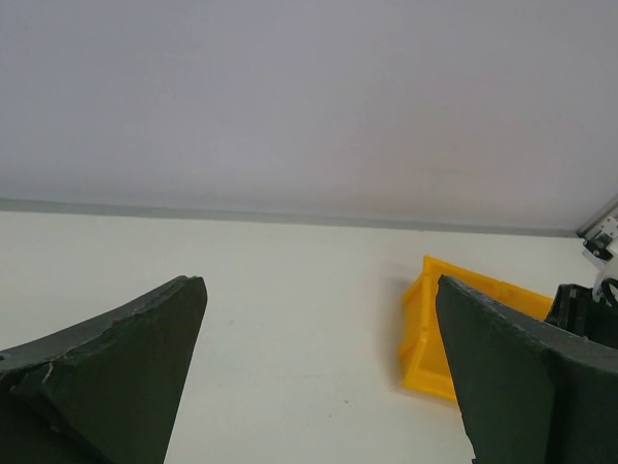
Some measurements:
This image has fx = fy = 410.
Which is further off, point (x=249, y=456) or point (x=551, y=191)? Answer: point (x=551, y=191)
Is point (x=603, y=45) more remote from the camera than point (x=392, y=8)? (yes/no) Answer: Yes
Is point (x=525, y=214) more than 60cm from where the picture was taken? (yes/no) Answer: Yes
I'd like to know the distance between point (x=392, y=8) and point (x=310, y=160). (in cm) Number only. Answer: 23.0
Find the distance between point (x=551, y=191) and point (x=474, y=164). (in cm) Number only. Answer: 21.1
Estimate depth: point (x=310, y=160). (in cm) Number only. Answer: 61.1
